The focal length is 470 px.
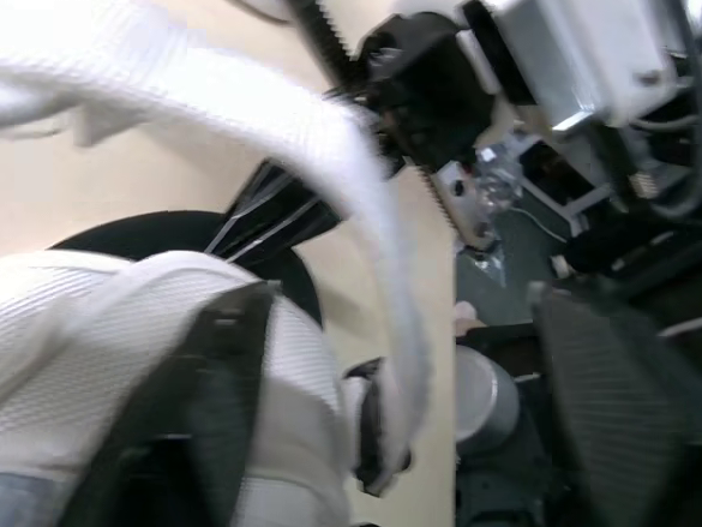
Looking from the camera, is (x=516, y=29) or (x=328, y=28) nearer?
(x=516, y=29)

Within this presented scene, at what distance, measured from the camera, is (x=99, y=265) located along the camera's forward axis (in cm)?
10.6

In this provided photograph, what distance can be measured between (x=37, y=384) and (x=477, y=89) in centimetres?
13.1

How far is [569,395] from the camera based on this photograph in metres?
0.079

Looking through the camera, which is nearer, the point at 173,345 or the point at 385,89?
the point at 173,345

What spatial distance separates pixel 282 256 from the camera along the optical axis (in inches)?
6.50

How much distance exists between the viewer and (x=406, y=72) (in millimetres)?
136

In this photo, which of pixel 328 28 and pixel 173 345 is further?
pixel 328 28

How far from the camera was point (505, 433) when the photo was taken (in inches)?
14.68

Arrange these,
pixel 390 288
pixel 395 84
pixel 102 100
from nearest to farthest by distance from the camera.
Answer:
pixel 102 100 → pixel 390 288 → pixel 395 84

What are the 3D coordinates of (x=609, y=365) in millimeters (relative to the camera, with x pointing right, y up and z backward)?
(40, -16, -72)

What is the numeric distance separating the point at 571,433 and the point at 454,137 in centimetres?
9.9

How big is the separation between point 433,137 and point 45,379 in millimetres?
119

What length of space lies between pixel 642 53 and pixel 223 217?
0.125 m

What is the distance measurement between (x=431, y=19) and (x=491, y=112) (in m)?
0.033

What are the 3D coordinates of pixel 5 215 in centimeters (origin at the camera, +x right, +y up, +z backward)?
(-9.6, 1.3, -13.2)

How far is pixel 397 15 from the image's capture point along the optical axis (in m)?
0.157

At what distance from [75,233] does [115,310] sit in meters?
0.052

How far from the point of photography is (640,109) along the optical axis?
0.111 metres

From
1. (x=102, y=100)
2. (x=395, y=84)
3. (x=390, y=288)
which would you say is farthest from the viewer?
(x=395, y=84)

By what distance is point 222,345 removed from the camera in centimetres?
7.3

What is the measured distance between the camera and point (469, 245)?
177 millimetres

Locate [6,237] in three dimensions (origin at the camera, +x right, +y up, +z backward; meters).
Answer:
(-0.094, 0.007, -0.129)
